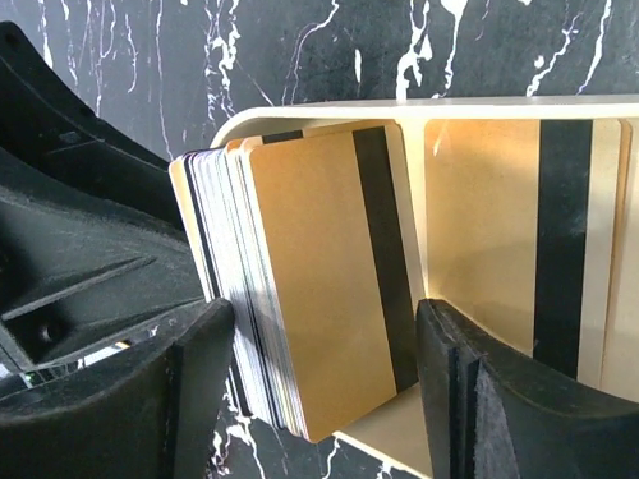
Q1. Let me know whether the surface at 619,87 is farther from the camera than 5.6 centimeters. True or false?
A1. true

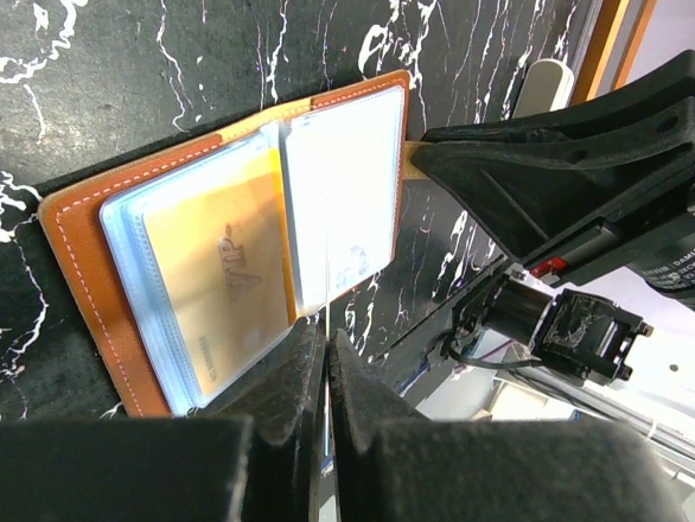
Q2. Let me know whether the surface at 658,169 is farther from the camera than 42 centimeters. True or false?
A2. false

